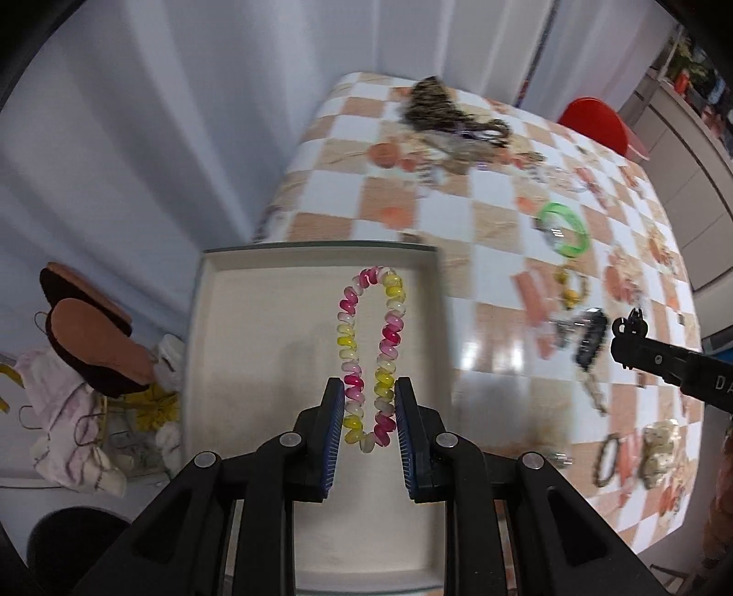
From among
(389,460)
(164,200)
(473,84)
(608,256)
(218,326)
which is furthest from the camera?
(473,84)

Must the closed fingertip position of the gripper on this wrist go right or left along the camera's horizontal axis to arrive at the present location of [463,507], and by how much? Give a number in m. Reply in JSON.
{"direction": "right", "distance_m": 0.021}

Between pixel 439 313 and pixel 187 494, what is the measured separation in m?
0.22

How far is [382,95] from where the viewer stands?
373 mm

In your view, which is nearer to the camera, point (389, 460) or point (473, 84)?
point (389, 460)

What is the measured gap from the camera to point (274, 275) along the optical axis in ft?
0.82

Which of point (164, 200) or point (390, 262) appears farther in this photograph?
point (164, 200)

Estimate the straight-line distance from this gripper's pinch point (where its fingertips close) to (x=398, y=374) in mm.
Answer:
100

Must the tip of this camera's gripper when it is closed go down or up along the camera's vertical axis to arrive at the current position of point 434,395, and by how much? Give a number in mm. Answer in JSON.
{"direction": "down", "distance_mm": 33}

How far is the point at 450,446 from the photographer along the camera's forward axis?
7.2 cm

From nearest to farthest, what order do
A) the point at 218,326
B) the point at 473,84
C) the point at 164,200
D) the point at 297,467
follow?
the point at 297,467 → the point at 218,326 → the point at 164,200 → the point at 473,84

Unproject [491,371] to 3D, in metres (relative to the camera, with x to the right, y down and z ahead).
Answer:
(0.111, 0.052, 0.236)

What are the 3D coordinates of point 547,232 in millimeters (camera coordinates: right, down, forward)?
(222, -101, 292)

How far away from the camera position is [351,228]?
0.903 ft

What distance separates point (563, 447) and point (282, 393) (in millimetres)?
273

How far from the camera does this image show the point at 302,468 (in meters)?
0.07

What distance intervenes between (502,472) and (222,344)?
0.773ft

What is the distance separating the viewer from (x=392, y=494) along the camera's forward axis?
195 mm

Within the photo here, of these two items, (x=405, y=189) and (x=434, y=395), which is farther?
(x=405, y=189)

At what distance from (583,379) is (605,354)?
53mm

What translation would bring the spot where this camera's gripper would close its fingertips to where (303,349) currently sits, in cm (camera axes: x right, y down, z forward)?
(-5.4, -0.5, 9.9)

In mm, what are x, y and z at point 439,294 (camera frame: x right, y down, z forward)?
(59, -16, 235)

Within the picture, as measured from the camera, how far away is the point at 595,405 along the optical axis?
22.3 cm

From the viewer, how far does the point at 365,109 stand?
0.35 meters

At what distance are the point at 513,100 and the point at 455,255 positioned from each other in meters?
0.49

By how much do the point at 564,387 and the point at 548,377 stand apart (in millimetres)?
25

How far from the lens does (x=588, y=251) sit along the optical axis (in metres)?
0.29
